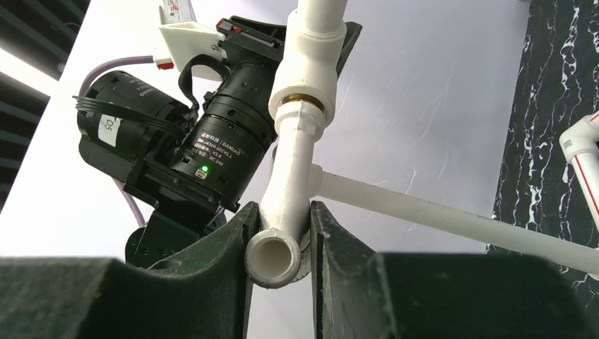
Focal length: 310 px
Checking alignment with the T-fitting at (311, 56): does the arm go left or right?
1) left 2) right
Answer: 2
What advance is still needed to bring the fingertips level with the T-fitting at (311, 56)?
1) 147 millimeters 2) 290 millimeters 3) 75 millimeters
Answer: 3
